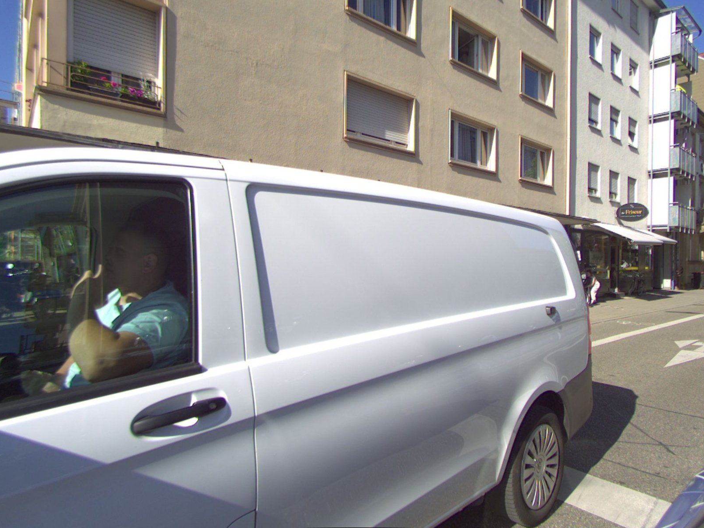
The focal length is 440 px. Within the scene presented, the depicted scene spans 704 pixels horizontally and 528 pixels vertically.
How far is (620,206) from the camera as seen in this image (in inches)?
775

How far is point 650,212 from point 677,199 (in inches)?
303

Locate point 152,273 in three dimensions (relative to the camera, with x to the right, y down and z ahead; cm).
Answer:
(-67, 3, 147)

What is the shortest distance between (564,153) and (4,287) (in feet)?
58.9

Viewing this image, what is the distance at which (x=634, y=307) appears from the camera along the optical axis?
1500 centimetres

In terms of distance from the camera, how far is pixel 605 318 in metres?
12.3

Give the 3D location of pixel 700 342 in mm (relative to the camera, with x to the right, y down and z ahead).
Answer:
(6608, 1445, 8208)

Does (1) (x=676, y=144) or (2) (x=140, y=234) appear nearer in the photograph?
(2) (x=140, y=234)

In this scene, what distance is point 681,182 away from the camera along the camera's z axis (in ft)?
78.5

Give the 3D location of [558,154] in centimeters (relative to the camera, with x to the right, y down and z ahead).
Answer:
(761, -391, 1598)

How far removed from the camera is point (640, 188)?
21.3 meters

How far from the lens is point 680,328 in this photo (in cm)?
1022

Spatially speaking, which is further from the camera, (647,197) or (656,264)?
(656,264)

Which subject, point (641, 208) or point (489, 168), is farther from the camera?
point (641, 208)

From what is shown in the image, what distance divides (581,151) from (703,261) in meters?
19.0

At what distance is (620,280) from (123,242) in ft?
74.3

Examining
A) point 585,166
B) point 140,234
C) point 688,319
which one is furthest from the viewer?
point 585,166

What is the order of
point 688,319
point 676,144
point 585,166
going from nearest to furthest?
point 688,319
point 585,166
point 676,144

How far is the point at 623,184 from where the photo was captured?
65.5 feet

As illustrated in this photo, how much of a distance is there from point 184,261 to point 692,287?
31.6 m

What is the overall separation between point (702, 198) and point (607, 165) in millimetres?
15279

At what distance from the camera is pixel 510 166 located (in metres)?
14.0

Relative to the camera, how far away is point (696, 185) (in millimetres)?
28092
